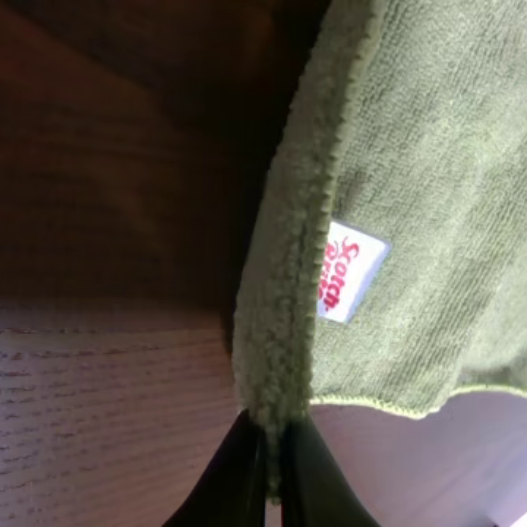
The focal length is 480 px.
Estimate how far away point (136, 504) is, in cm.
12.8
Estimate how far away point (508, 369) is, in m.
0.232
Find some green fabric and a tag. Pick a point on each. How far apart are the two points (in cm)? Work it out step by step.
Green fabric: at (508, 125), depth: about 14.0 cm
Tag: at (356, 251), depth: about 12.5 cm
Difference in the image plane: about 6.1 cm
Depth difference = 14.0 - 12.5 = 1.5 cm
Total distance = sqrt(difference in the image plane^2 + depth difference^2) = sqrt(6.1^2 + 1.5^2) = 6.3 cm
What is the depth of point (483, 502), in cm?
46.1
